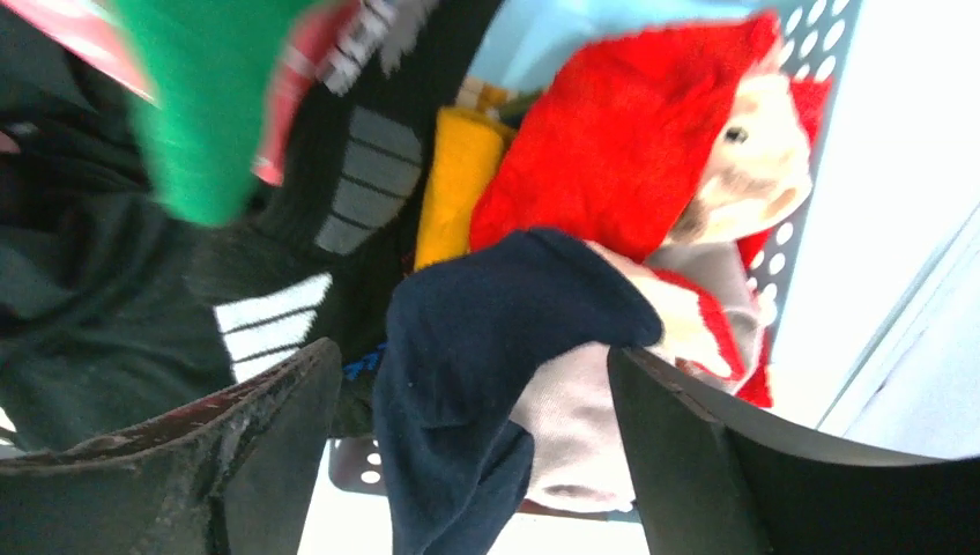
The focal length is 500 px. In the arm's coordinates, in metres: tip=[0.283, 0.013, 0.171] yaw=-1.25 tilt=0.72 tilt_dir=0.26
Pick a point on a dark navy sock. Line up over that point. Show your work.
Dark navy sock: at (498, 309)
Going straight down, the gripper lands at: (476, 349)
Error right in the image ≈ 0.006 m
Error up in the image ≈ 0.013 m
Image right, in the arm's axes = (cos(yaw), sin(yaw)) = (cos(-1.25), sin(-1.25)) = (0.315, -0.949)
Image up, in the arm's axes = (-sin(yaw), cos(yaw)) = (0.949, 0.315)
Move = error right · image right + error up · image up = 0.006 · (0.315, -0.949) + 0.013 · (0.949, 0.315) = (0.014, -0.002) m
New position = tip + move = (0.283, 0.013) + (0.014, -0.002) = (0.297, 0.011) m
Distance to move = √(0.014² + (-0.002)²) = 0.014 m
Lined up before the move (within 0.02 m)? 0.014 < 0.02, so yes
